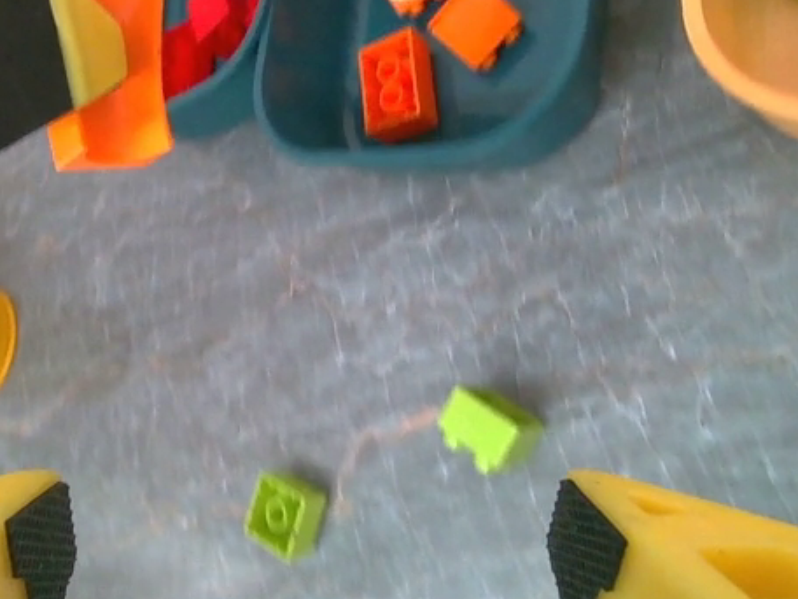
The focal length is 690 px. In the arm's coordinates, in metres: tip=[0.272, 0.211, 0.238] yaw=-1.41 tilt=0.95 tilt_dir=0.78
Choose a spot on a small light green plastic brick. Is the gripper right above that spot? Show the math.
Small light green plastic brick: pixel (482, 424)
Spot straight below the gripper: (678, 457)
Offset right in the image ≈ -0.065 m
Offset up in the image ≈ 0.014 m
Image right, in the arm's axes = (cos(yaw), sin(yaw)) = (cos(-1.41), sin(-1.41)) = (0.160, -0.987)
Image up, in the arm's axes = (-sin(yaw), cos(yaw)) = (0.987, 0.160)
Move = offset right × image right + offset up × image up = -0.065 × (0.160, -0.987) + 0.014 × (0.987, 0.160) = (0.003, 0.066) m
Target = tip + move = (0.272, 0.211) + (0.003, 0.066) = (0.275, 0.277) m
Distance to move = √(0.003² + 0.066²) = 0.066 m
Lined up (within 0.02 m)? 0.066 ≥ 0.02, so no
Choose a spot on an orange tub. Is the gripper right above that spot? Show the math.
Orange tub: pixel (777, 49)
Spot straight below the gripper: (678, 457)
Offset right in the image ≈ 0.057 m
Offset up in the image ≈ 0.150 m
Image right, in the arm's axes = (cos(yaw), sin(yaw)) = (cos(-1.41), sin(-1.41)) = (0.160, -0.987)
Image up, in the arm's axes = (-sin(yaw), cos(yaw)) = (0.987, 0.160)
Move = offset right × image right + offset up × image up = 0.057 × (0.160, -0.987) + 0.150 × (0.987, 0.160) = (0.157, -0.032) m
Target = tip + move = (0.272, 0.211) + (0.157, -0.032) = (0.429, 0.179) m
Distance to move = √(0.157² + (-0.032)²) = 0.160 m
Lined up (within 0.02 m)? 0.160 ≥ 0.02, so no
